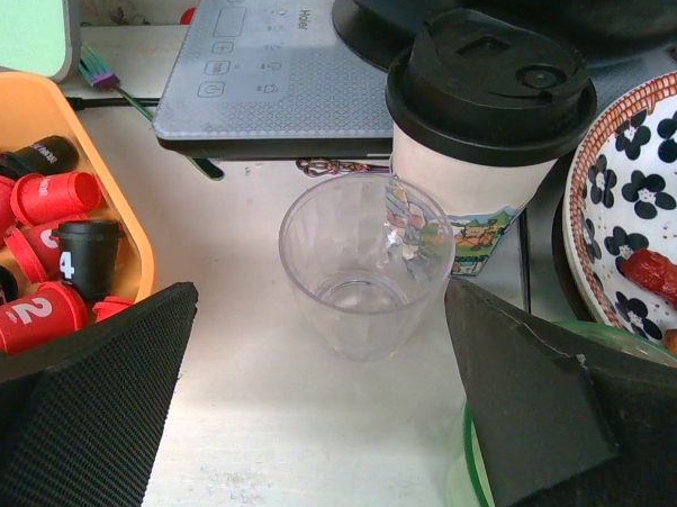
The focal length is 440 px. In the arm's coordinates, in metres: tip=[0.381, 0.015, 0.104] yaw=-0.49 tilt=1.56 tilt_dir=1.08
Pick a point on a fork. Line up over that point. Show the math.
Fork: pixel (96, 71)
Spot straight below the gripper: (319, 392)
Error right in the picture ≈ -0.192 m
Error up in the picture ≈ 0.268 m
Picture right, in the arm's axes = (cos(yaw), sin(yaw)) = (cos(-0.49), sin(-0.49)) = (0.882, -0.471)
Picture up, in the arm's axes = (-sin(yaw), cos(yaw)) = (0.471, 0.882)
Move = error right · picture right + error up · picture up = -0.192 · (0.882, -0.471) + 0.268 · (0.471, 0.882) = (-0.043, 0.327) m
Target = tip + move = (0.381, 0.015) + (-0.043, 0.327) = (0.338, 0.342) m
Distance to move = √((-0.043)² + 0.327²) = 0.330 m
Already lined up (within 0.02 m)? 0.330 ≥ 0.02, so no
